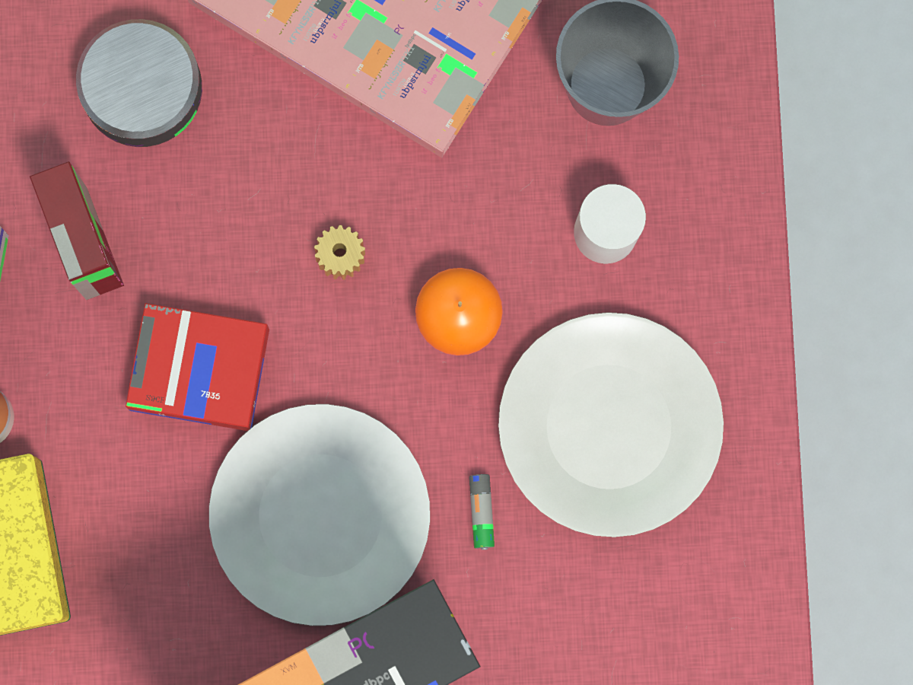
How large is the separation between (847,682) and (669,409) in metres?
0.682

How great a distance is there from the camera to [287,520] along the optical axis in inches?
62.36

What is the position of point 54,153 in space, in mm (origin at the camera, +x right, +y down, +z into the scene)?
(-283, -133, 1620)

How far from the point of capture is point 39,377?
1598 mm

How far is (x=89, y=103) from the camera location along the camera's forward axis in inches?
62.57

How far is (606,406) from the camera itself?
1599 millimetres

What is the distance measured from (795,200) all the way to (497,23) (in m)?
0.701

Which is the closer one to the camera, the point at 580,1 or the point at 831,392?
the point at 580,1

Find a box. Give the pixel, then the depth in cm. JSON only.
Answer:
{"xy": [76, 230], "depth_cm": 152.3}

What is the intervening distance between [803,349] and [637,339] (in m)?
0.664

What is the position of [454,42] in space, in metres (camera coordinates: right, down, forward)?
(-0.001, -0.210, 1.616)

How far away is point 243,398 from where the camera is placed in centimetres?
156.9

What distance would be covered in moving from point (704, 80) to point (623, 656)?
0.410 m

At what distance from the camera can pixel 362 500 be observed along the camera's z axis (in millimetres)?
1587

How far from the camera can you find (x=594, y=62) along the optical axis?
1633 millimetres

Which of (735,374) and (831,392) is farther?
(831,392)

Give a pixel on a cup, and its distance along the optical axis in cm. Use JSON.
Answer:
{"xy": [616, 60], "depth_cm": 163.3}

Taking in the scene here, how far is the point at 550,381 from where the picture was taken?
1.597m
